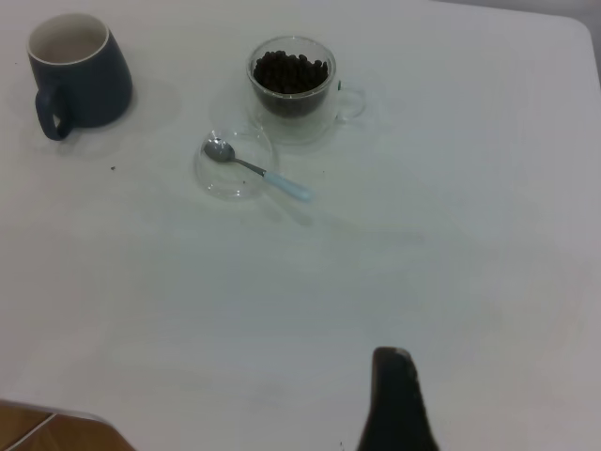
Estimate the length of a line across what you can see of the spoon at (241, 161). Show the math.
Real size ≈ 12.7 cm
Opposite edges: (204, 143), (312, 197)
Size in the image = √((312 − 204)² + (197 − 143)²) = 121 px
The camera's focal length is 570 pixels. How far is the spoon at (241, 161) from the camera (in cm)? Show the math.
Depth = focal length × real size / size in the image = 570 × 12.7 / 121 = 59.8 cm
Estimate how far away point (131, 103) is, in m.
0.627
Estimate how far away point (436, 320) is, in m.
0.498
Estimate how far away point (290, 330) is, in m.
0.491
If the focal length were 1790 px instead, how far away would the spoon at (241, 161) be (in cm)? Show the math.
Depth = focal length × real size / size in the image = 1790 × 12.7 / 121 = 187.9 cm
